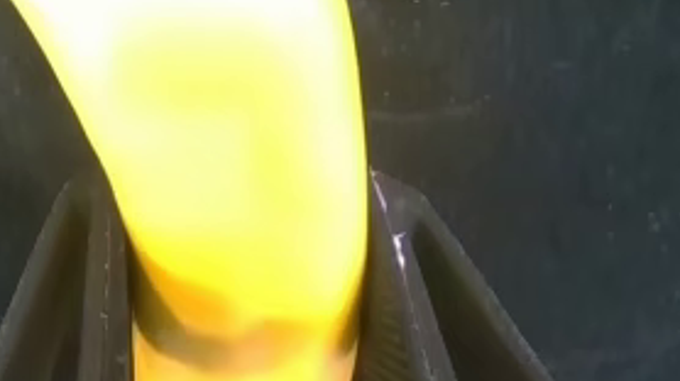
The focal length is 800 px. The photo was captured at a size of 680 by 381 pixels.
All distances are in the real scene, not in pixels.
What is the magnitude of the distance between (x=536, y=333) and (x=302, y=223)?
7.4 cm

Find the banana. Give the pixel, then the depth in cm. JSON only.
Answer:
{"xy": [165, 3], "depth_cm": 8.8}

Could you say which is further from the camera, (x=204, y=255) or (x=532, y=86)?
(x=532, y=86)

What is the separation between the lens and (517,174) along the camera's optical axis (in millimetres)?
138

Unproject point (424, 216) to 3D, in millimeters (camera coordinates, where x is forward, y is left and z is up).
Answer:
(111, -11, -4)

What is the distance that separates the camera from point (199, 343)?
107 mm

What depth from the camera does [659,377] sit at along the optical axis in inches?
6.81

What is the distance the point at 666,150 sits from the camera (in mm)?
143

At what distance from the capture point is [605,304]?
15.9 cm

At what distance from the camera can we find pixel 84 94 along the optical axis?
0.306ft

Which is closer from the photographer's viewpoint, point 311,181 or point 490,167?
point 311,181

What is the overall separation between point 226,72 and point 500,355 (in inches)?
1.77

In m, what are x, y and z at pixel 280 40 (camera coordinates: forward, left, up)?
(0.092, 0.007, 0.017)

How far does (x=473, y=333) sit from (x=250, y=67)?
0.041m

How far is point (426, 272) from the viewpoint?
0.106 m

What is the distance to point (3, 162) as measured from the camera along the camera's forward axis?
115mm
